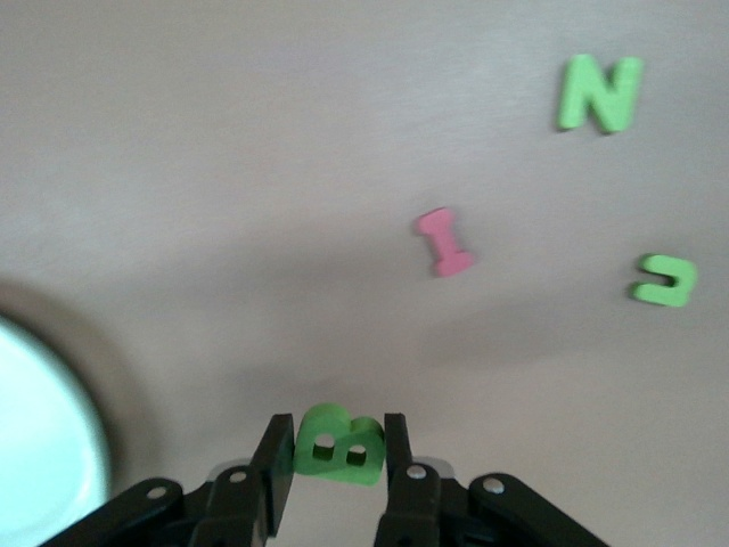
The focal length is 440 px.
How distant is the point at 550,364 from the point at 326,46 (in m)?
0.196

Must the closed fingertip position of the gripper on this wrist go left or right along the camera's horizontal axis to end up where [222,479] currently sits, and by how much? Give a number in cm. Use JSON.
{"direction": "left", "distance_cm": 2.7}

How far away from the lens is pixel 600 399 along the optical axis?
23.5 centimetres

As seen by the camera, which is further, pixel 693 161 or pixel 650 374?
pixel 650 374

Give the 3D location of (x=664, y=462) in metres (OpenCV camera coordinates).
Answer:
(0.165, 0.103, 0.241)

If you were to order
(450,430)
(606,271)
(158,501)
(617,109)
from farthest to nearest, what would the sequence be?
(450,430) → (606,271) → (617,109) → (158,501)

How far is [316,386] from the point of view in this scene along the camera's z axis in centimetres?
24.5

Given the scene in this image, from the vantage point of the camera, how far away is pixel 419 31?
20.2 centimetres

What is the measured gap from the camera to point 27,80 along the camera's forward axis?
21.9cm

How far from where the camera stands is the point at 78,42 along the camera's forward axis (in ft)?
0.700

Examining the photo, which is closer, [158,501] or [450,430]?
[158,501]

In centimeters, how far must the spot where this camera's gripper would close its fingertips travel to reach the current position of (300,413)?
9.2

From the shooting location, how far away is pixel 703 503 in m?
0.245

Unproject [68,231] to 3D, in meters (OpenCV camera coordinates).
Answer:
(-0.160, -0.023, 0.235)

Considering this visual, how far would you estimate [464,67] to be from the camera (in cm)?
20.4

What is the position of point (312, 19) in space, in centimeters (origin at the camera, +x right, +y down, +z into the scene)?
(-2.5, -11.9, 20.4)

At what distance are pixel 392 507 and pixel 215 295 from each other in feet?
0.551

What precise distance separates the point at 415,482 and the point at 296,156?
0.528 feet

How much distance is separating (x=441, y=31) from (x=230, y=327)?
182 millimetres

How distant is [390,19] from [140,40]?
121 mm

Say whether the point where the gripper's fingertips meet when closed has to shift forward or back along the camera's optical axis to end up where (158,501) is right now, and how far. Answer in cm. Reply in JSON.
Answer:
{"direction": "back", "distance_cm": 6.0}

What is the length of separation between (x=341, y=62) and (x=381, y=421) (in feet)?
0.615

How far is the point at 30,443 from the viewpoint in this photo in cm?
25.8

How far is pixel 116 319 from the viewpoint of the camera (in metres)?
0.244

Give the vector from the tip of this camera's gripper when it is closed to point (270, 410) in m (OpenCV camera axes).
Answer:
(-0.044, 0.017, 0.086)

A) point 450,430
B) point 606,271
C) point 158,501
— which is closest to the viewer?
point 158,501
